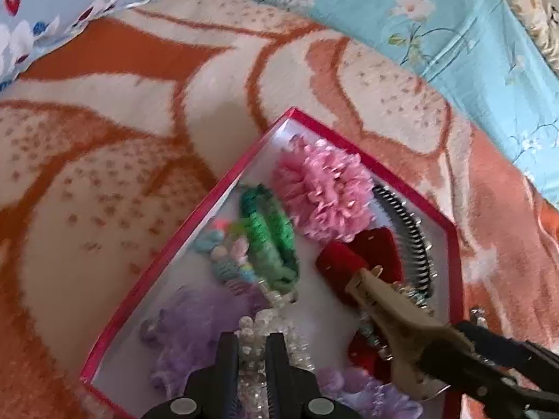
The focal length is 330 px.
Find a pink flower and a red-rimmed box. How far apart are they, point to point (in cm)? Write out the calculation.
Pink flower: at (323, 186), depth ≈ 21.8 cm
Red-rimmed box: at (119, 361), depth ≈ 14.0 cm
Gap in the image plane ≈ 14.8 cm
Depth gap = 21.8 − 14.0 = 7.8 cm
Total distance = √(gap in the image plane² + depth gap²) = √(14.8² + 7.8²) = 16.7 cm
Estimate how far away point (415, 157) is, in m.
0.380
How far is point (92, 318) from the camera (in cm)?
14.9
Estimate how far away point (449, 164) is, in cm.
41.9
